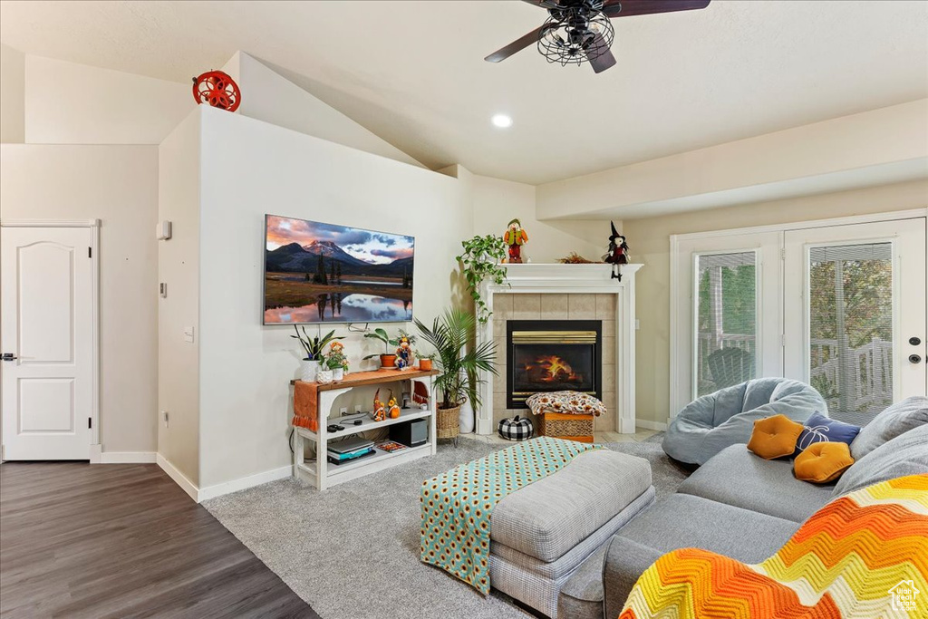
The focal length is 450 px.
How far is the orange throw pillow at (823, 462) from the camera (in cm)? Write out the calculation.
Edge pixels: (793, 462), (853, 462)
True size ~ 30.3 cm
Size in the image = 853 - 793 = 60 px
Depth = focal length * true size / size in the image = 450 * 30.3 / 60 = 227.2 cm
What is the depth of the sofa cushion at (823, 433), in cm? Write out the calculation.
Edge pixels: (797, 441), (860, 428)
True size ~ 36.3 cm
Size in the image = sqrt((860 - 797)**2 + (441 - 428)**2) = 64 px
Depth = focal length * true size / size in the image = 450 * 36.3 / 64 = 255.2 cm
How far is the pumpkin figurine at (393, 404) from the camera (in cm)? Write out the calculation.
Edge pixels: (393, 393), (393, 419)
True size ~ 21.2 cm
Size in the image = 419 - 393 = 26 px
Depth = focal length * true size / size in the image = 450 * 21.2 / 26 = 366.9 cm
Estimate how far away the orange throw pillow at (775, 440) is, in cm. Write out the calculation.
Edge pixels: (750, 437), (799, 437)
True size ~ 29.1 cm
Size in the image = 799 - 750 = 49 px
Depth = focal length * true size / size in the image = 450 * 29.1 / 49 = 267.2 cm
